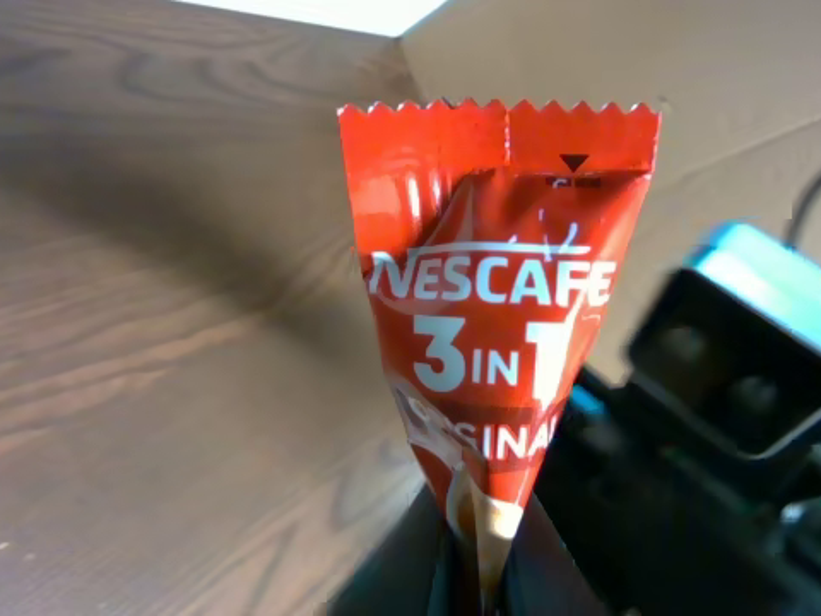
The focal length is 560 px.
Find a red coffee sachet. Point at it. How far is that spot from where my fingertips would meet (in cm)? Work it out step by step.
Where the fingertips would meet: pixel (462, 505), depth ≈ 9.5 cm
Red coffee sachet: pixel (500, 190), depth ≈ 7.3 cm
Ahead = object depth - fingertip depth = 7.3 - 9.5 = -2.2 cm
Right of the fingertips ≈ 0.5 cm
Down from the fingertips ≈ -4.9 cm
Distance = √(ahead² + right² + down²) = √((-2.2)² + 0.5² + (-4.9)²) = 5.4 cm
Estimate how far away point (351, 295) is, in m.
0.685
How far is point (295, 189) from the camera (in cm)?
65.6
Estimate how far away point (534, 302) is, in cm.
7.1
